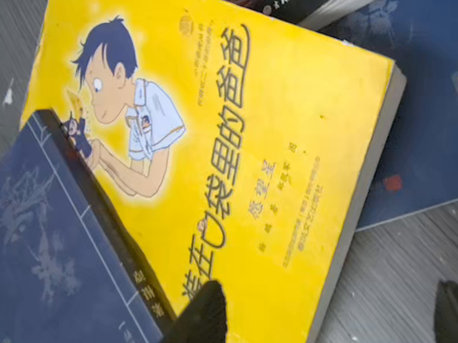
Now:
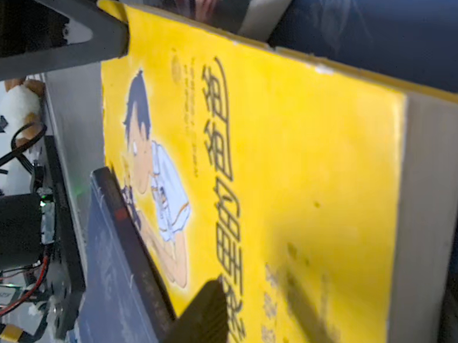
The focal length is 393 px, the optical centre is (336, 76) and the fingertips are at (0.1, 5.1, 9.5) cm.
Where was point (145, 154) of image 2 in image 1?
[120, 89]
